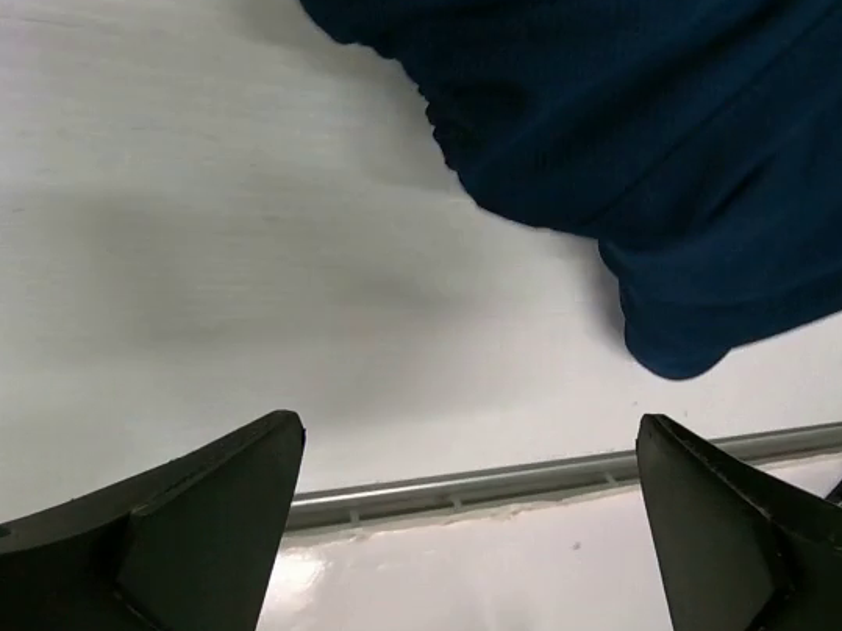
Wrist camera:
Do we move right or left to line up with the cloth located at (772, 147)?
Right, no doubt.
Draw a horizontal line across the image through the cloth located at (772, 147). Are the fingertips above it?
No.
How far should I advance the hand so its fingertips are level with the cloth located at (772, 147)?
67 mm in the pointing direction.
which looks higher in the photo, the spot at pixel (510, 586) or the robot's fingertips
In the photo, the robot's fingertips appear higher than the spot at pixel (510, 586).
